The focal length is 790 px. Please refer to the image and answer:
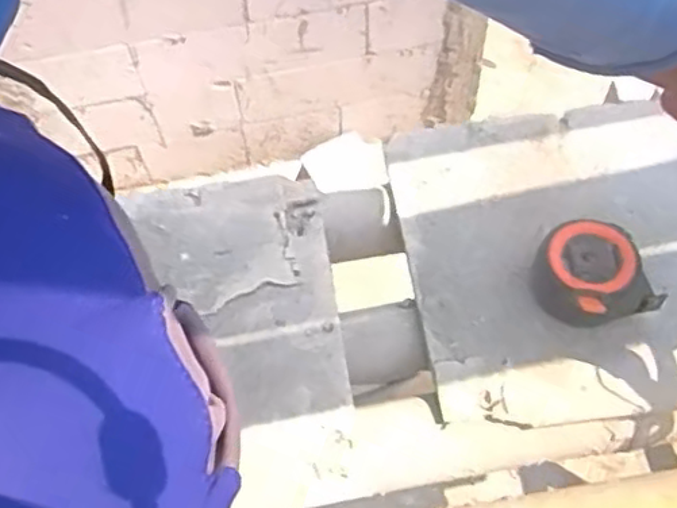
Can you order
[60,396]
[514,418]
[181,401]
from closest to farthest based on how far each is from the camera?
[60,396] → [181,401] → [514,418]

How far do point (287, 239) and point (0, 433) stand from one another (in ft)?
1.48

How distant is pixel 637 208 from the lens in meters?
0.58

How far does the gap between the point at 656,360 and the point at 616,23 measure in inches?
10.87

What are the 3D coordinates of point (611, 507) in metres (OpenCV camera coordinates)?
(0.170, 0.158, 0.486)

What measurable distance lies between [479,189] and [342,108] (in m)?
1.68

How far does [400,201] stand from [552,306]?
0.447 ft

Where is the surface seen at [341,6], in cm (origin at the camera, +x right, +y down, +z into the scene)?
(0.7, -60.0, 190.9)

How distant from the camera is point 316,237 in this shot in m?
0.59

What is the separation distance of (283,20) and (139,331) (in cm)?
184.5

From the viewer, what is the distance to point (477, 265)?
0.57 meters

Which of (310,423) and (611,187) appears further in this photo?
(611,187)

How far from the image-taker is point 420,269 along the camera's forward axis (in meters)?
0.57

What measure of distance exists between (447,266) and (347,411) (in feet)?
0.42

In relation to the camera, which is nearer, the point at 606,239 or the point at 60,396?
the point at 60,396

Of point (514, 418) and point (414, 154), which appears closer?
point (514, 418)

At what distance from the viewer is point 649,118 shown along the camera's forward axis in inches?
24.64

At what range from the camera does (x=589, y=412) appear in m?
0.51

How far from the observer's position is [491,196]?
0.59 metres

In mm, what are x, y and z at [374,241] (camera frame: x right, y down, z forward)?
(29, -10, 615)

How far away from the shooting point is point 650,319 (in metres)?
0.54

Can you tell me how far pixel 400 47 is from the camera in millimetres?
2046

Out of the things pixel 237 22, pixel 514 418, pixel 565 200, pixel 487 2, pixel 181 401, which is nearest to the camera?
pixel 181 401
